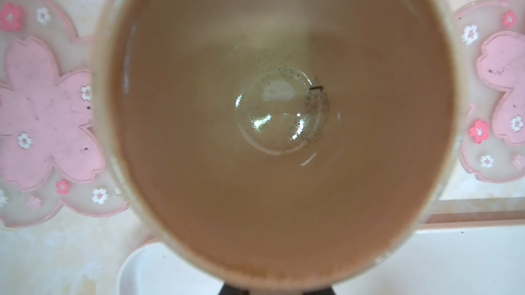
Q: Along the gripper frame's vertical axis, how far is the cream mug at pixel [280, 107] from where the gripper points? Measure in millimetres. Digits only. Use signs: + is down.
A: -45
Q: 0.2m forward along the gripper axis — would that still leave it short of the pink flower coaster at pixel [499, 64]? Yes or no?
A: No.
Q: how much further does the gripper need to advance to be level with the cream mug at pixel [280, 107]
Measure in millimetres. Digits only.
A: 57
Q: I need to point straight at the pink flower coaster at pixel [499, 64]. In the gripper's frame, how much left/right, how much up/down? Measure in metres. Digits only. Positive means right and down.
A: [0.156, -0.066]
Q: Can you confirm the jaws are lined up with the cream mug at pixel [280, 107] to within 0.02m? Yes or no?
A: No.
